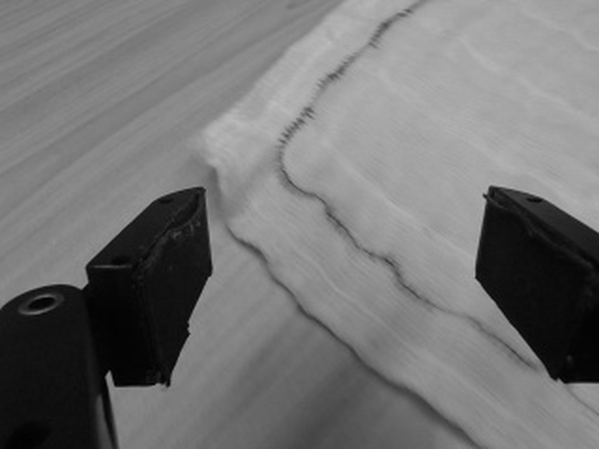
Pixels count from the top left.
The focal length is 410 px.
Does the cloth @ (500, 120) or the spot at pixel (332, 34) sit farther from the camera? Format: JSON {"answer": "spot at pixel (332, 34)"}
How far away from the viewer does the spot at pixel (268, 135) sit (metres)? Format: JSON {"answer_m": 0.174}
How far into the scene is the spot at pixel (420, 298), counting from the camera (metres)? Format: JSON {"answer_m": 0.137}
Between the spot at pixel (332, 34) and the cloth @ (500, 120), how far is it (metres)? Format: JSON {"answer_m": 0.094}
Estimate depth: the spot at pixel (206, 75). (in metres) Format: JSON {"answer_m": 0.192}
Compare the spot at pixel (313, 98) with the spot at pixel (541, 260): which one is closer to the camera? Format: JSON {"answer": "spot at pixel (541, 260)"}
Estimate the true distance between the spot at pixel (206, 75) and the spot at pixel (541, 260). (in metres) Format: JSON {"answer_m": 0.165}
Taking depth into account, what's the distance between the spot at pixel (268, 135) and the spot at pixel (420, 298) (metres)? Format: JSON {"answer_m": 0.091}
